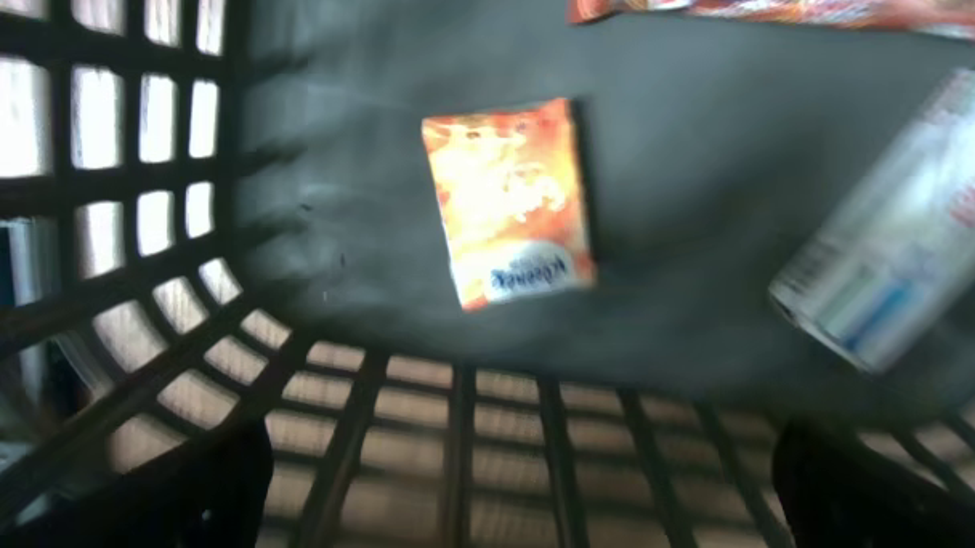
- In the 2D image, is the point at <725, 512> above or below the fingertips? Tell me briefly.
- The point at <725, 512> appears below the fingertips in the 2D image.
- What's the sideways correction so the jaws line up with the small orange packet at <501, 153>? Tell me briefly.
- Estimate: 0.6 cm to the left.
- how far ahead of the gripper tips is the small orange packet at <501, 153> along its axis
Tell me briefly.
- 12.1 cm or so.
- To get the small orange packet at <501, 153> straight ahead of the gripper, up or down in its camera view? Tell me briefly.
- Up, in the image.
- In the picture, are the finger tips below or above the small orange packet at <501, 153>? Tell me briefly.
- The finger tips appear below the small orange packet at <501, 153> in the picture.
